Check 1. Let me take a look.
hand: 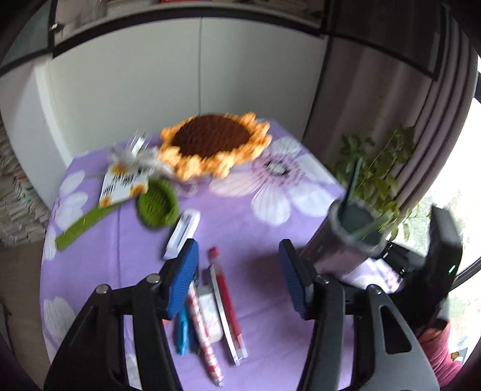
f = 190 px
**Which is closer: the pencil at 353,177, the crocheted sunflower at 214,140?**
The pencil

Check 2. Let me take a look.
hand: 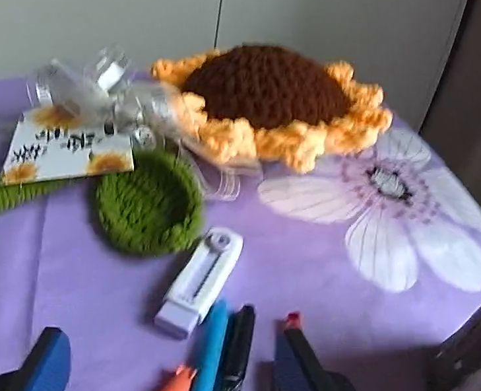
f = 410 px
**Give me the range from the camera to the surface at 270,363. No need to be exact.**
20 centimeters

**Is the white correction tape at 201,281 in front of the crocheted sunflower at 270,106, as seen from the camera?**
Yes

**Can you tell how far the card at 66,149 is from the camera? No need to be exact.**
26 centimeters

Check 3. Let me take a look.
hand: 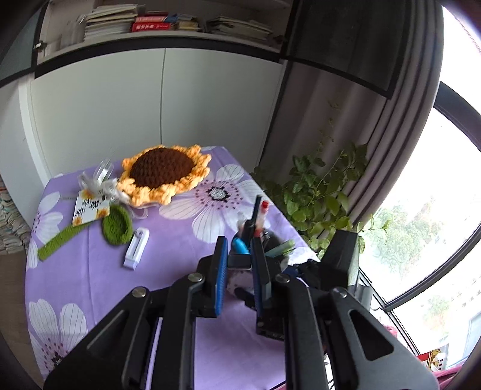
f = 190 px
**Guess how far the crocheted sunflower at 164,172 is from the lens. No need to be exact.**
32 centimeters

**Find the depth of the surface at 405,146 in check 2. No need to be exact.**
43 centimeters

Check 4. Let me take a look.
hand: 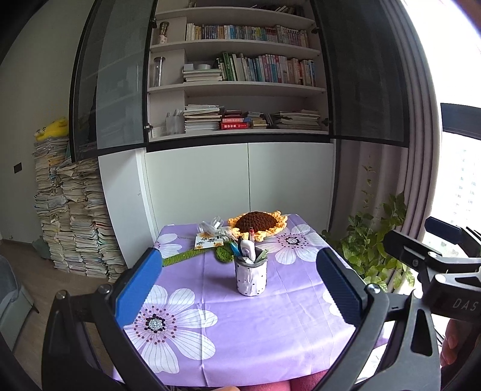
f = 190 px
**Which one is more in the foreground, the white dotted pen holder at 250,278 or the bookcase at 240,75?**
The white dotted pen holder

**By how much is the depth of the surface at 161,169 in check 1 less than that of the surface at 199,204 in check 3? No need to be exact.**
13 centimeters

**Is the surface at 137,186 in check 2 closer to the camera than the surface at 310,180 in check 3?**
Yes

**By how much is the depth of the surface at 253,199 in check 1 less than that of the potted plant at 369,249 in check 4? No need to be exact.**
37 centimeters

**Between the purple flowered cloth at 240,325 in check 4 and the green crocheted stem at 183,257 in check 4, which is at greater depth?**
The green crocheted stem

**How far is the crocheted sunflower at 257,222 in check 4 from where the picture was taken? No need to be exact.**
58 centimeters

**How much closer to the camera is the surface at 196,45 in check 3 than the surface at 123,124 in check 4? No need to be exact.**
19 centimeters

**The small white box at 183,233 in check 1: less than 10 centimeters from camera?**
No

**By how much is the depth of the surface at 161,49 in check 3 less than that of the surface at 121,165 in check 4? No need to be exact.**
32 centimeters

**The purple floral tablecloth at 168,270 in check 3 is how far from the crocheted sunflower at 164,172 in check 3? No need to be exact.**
18 centimeters

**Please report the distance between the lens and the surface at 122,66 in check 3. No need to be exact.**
39 centimeters

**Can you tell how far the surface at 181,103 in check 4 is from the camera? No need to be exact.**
86 centimeters

